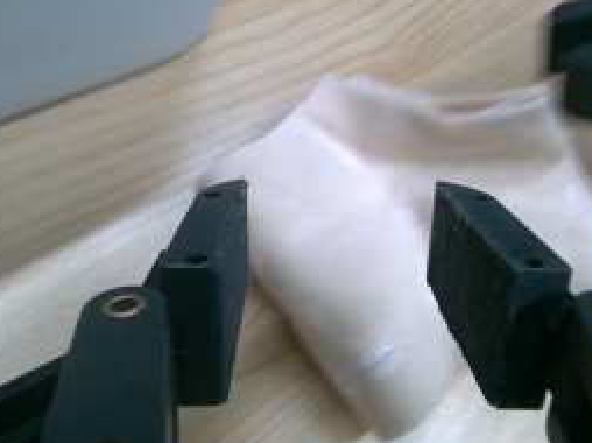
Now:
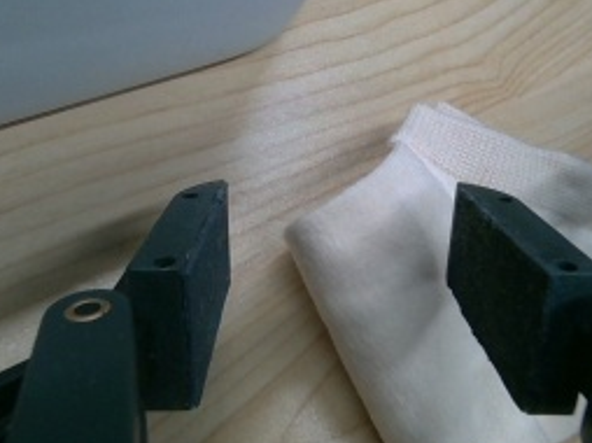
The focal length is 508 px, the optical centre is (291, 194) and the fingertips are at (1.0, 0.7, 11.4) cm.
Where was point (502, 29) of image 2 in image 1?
[406, 17]
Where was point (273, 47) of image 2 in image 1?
[191, 53]
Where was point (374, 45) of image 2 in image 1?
[286, 42]
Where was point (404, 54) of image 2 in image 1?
[315, 47]
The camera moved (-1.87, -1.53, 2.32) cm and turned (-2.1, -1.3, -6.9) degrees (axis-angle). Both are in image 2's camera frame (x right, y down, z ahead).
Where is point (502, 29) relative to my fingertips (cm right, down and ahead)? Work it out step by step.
Match in image 1: (406, 17)
Lens distortion: small
With the camera's turn undone = (406, 17) rotated by (2.1, 1.3, 6.9) degrees = (442, 11)
Disparity in x = 442 - 502 = -60 px
Pixels from centre = 442 - 291 = 151 px
Depth = (focal length * move right - pixels from centre * move ahead) / disparity = (508 * (-1.87) - 151 * 2.32) / (-60) = (-949.96 - 350.32) / (-60) = -1300.28 / (-60) = 21.7 cm
Right of the camera = (x - centre x) * depth / focal length = (502 - 291) * 21.7 / 508 = 9.0 cm
Down from the camera = (y - centre y) * depth / focal length = (29 - 194) * 21.7 / 508 = -7.0 cm
Offset = (right, down, depth) - fingertips = (9.0, -7.0, 21.7) - (1.0, 0.7, 11.4) = (8.0, -7.7, 10.3) cm
Would the fingertips close on that exact spot? no
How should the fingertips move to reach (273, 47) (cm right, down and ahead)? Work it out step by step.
Match in image 1: (191, 53)
Lens distortion: small
With the camera's turn undone = (191, 53) rotated by (2.1, 1.3, 6.9) degrees = (221, 23)
Disparity in x = 221 - 273 = -52 px
Pixels from centre = 221 - 291 = -70 px
Depth = (focal length * move right - pixels from centre * move ahead) / disparity = (508 * (-1.87) - (-70) * 2.32) / (-52) = (-949.96 - (-162.4)) / (-52) = -787.56 / (-52) = 15.1 cm
Right of the camera = (x - centre x) * depth / focal length = (273 - 291) * 15.1 / 508 = -0.5 cm
Down from the camera = (y - centre y) * depth / focal length = (47 - 194) * 15.1 / 508 = -4.4 cm
Offset = (right, down, depth) - fingertips = (-0.5, -4.4, 15.1) - (1.0, 0.7, 11.4) = (-1.5, -5.1, 3.7) cm
Would the fingertips close on that exact spot? no
